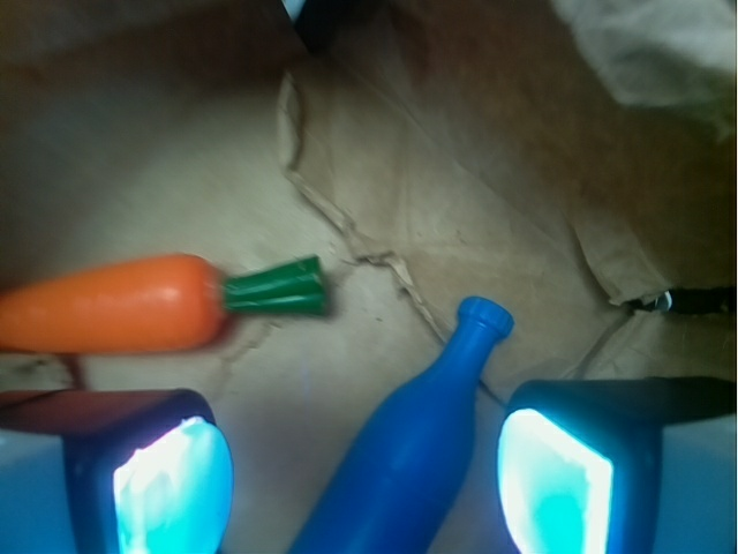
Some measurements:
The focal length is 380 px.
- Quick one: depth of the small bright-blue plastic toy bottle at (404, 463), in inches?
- 3.9 in.
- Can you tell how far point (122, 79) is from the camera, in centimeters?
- 12.3 cm.
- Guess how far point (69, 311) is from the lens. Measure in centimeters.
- 10.8 cm.
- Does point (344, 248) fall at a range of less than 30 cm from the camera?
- Yes.
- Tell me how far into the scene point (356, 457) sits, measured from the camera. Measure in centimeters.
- 10.5 cm.
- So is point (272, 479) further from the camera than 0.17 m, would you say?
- No.
